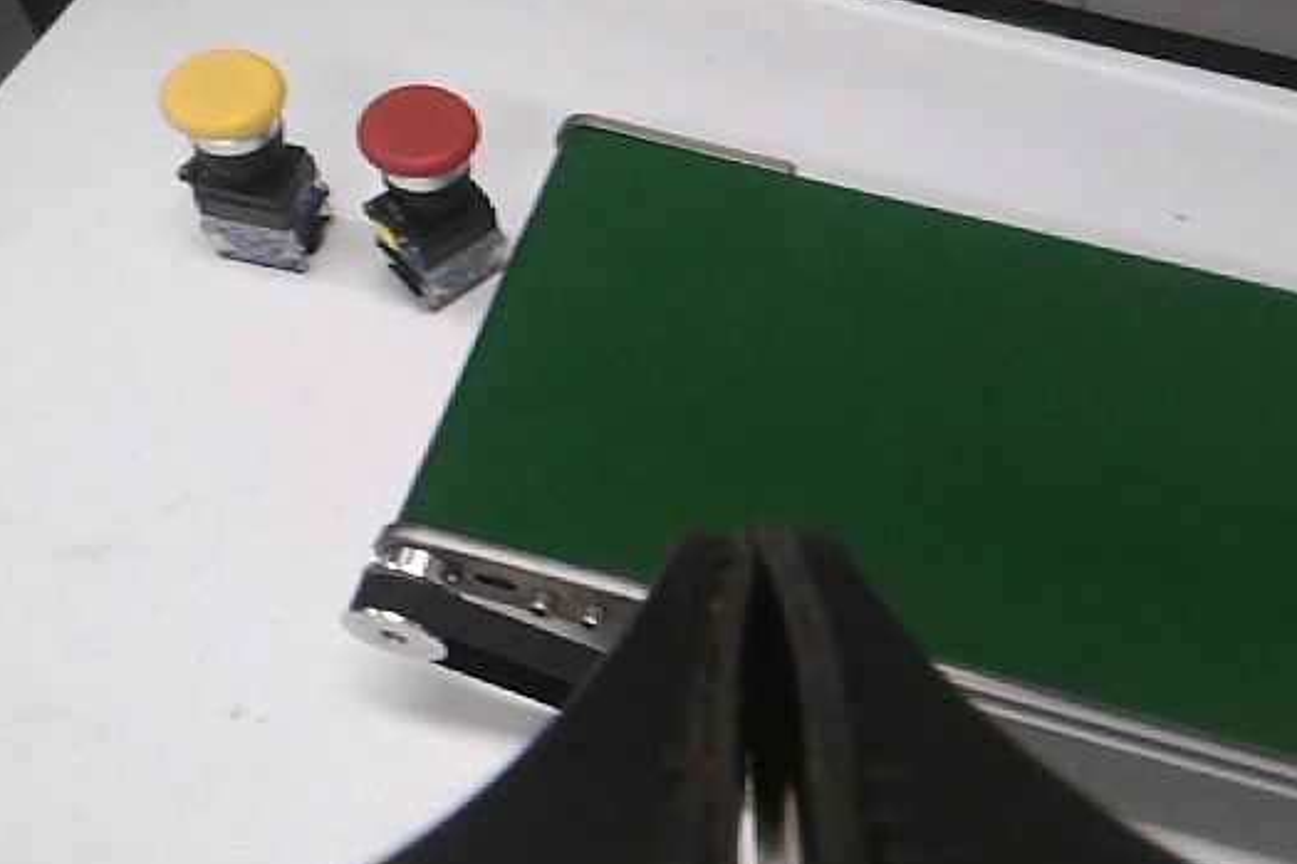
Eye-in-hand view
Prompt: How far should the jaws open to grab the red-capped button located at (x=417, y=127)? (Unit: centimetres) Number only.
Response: 3.7

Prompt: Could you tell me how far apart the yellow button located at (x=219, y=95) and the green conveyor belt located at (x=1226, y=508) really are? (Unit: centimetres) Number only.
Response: 32.7

